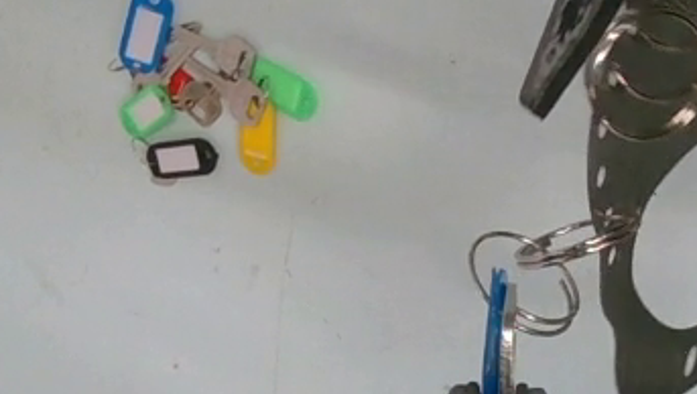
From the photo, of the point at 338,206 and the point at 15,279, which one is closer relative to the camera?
the point at 338,206

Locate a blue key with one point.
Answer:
[494, 334]

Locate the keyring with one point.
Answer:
[657, 334]

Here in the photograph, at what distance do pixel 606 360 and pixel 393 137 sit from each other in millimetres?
163

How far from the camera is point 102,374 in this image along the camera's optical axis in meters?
0.623

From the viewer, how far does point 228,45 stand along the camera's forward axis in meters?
0.510

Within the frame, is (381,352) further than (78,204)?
No

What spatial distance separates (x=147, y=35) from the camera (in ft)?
1.735

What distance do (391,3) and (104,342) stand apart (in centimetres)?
30.9

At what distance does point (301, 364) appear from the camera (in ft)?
1.764

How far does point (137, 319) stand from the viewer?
596 mm

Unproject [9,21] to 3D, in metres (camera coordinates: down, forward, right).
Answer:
(-0.104, 0.592, -0.201)

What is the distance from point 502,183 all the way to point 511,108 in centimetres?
3.9

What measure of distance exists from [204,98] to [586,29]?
16.76 inches

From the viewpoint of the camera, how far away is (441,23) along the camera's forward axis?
44.7 centimetres

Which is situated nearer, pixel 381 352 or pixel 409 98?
pixel 409 98

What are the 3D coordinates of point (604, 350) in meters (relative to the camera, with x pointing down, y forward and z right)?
(0.079, 0.434, 0.132)

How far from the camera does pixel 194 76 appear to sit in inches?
20.77

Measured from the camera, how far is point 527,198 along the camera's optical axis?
442mm
